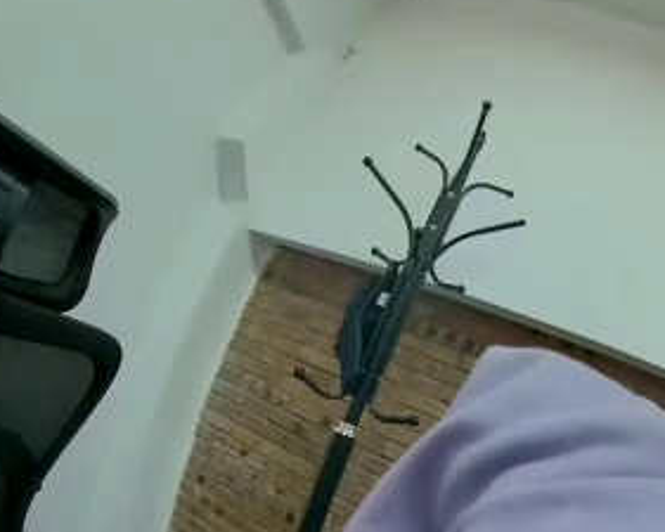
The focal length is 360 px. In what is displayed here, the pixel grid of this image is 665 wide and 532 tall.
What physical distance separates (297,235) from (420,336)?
543mm

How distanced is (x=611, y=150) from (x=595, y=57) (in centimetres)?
57.6

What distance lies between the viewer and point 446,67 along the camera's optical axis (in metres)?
1.45

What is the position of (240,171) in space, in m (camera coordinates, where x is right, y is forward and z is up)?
(-0.329, 1.368, 0.337)

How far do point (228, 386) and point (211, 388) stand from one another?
0.08 meters

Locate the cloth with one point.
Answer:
(576, 530)

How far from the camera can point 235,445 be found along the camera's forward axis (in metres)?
1.22

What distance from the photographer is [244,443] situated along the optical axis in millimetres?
1205

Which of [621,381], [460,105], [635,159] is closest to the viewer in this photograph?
[621,381]

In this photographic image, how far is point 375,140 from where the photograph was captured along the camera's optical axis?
1.37m

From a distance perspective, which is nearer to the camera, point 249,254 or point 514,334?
point 514,334

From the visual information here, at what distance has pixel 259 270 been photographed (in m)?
1.49

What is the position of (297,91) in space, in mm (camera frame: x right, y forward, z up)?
(-171, 1558, 723)

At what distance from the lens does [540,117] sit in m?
1.17

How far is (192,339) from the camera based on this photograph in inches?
51.24

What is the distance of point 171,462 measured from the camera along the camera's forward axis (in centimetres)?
124.1

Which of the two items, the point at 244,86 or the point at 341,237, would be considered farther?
the point at 244,86

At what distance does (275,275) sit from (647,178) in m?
1.38
